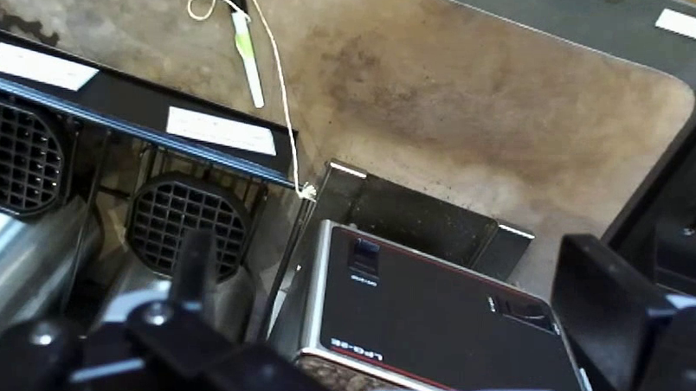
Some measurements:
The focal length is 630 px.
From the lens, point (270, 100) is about 58.7 cm away.
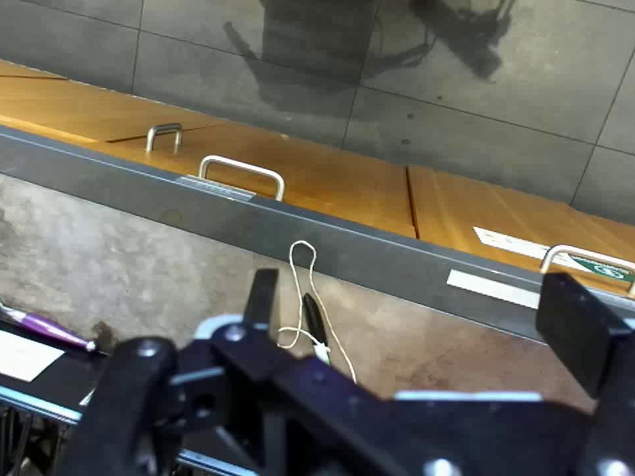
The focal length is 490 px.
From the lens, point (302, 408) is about 8.4 cm away.
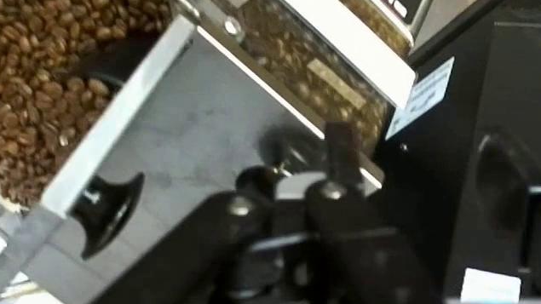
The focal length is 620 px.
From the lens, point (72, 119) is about 34.4 cm away.
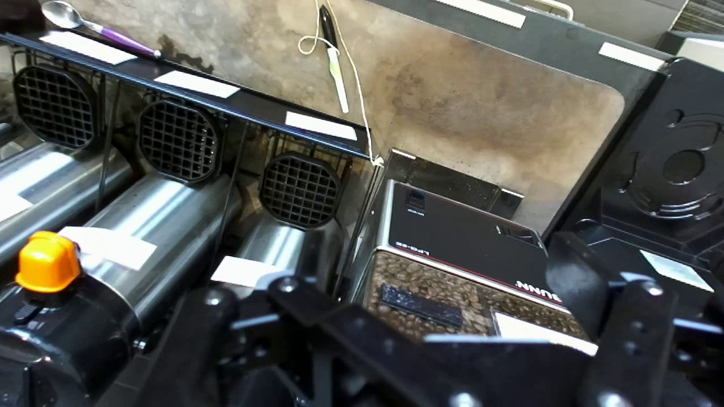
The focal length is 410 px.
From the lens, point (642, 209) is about 61.6 cm away.
